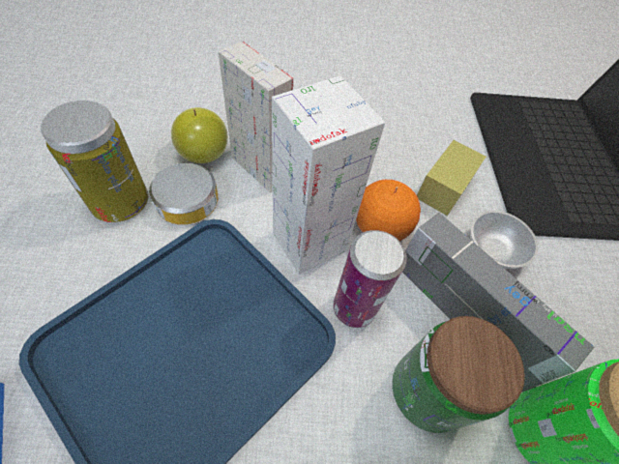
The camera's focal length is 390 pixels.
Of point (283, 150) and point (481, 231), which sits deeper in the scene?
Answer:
Point (481, 231)
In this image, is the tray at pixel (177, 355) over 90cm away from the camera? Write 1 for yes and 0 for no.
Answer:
0
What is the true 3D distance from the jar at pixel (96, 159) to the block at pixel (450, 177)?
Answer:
43.5cm
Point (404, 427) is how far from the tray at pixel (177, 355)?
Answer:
25.1cm
